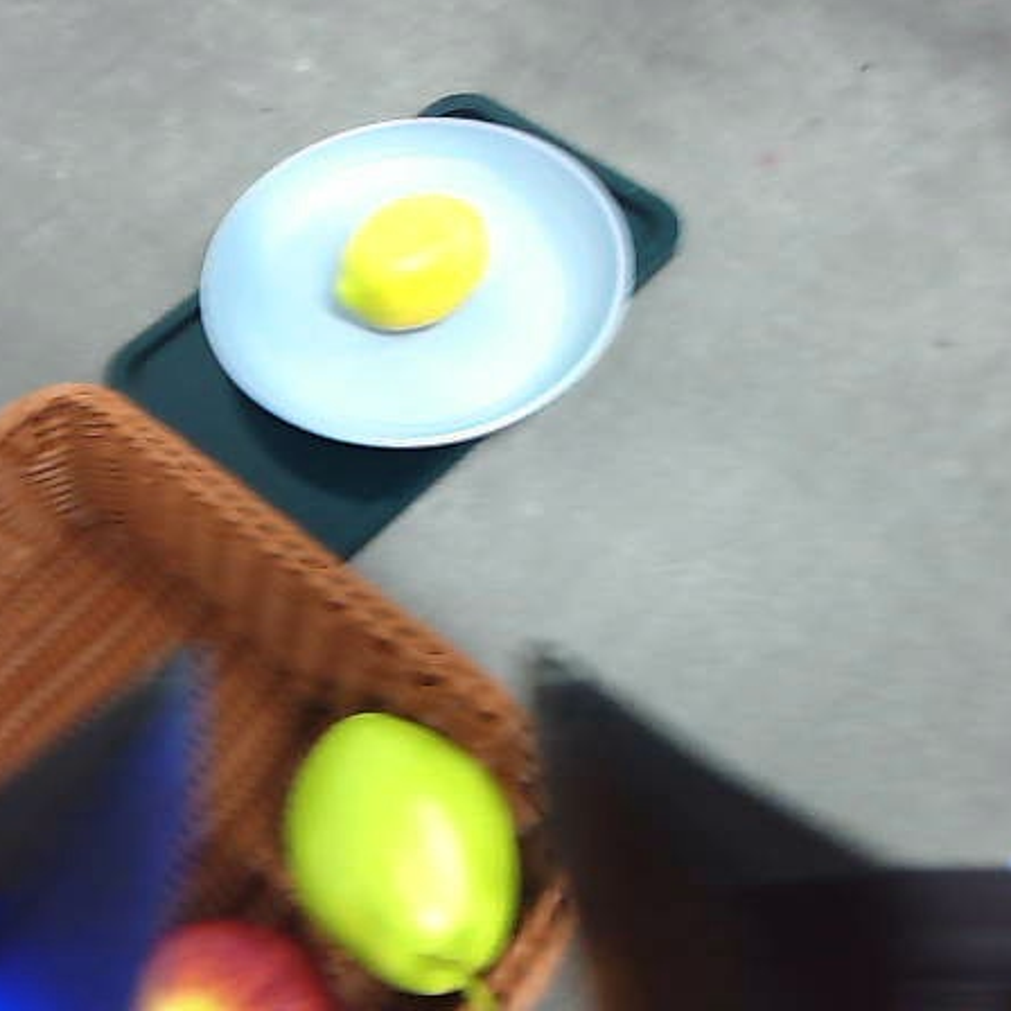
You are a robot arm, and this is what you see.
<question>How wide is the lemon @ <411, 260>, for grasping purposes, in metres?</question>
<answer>0.058 m</answer>
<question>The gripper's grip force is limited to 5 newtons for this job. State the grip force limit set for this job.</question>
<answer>The grip force limit is 5 newtons.</answer>
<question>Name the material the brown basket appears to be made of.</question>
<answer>Woven wicker or rattan</answer>
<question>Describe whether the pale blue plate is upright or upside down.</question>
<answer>The plate is sitting upright, with its eating surface facing up.</answer>
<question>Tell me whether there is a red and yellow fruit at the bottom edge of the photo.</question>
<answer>Yes, there is.</answer>
